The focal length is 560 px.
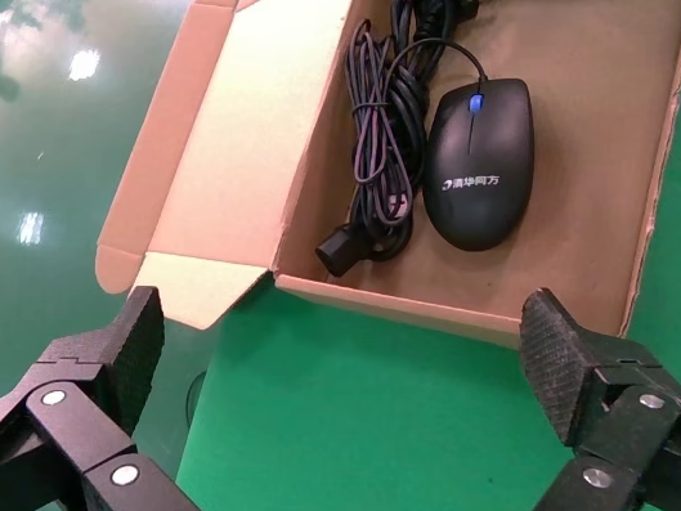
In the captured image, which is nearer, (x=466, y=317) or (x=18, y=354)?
(x=466, y=317)

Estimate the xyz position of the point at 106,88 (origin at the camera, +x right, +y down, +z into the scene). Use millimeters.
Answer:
(-243, -173, 572)

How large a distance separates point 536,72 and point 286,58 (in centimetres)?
16.8

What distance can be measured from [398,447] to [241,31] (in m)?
0.35

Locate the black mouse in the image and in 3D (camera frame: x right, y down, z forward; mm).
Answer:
(480, 167), at (74, -46, 303)

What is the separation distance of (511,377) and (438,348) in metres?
0.04

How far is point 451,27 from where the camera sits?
14.38 inches

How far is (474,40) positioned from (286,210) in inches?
6.46

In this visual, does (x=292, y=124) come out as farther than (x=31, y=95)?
No

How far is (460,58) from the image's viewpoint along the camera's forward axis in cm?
36.5

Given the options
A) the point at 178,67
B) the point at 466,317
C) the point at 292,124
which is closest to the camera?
the point at 466,317

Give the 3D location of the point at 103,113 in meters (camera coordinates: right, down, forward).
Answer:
(-0.241, -0.144, 0.561)

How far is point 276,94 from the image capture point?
39.4 cm

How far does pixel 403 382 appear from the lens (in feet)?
1.05

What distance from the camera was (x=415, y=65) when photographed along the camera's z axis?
357 millimetres

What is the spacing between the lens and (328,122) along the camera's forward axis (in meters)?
0.35

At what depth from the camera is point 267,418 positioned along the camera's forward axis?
13.69 inches

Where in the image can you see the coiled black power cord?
(377, 130)

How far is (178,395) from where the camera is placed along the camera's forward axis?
39.5cm
